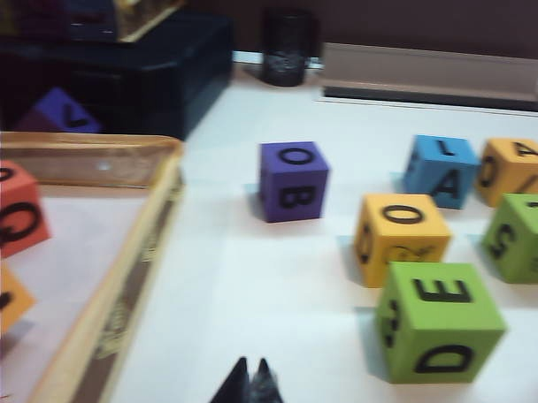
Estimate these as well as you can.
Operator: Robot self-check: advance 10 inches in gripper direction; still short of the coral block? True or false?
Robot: False.
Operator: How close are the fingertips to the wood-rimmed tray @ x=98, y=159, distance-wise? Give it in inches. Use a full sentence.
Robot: The wood-rimmed tray sits 12.4 inches from the gripper's fingertips.
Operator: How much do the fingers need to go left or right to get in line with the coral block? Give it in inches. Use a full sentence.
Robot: To be in line with the coral block, the fingertips should slide 7.2 inches left.
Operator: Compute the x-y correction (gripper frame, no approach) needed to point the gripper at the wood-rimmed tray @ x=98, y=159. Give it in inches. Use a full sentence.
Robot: The alignment correction needed for the wood-rimmed tray @ x=98, y=159 in the gripper frame is 6.3 inches left and 2.0 inches down.
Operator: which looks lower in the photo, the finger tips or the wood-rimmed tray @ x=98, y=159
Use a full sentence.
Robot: The finger tips are lower in the photo.
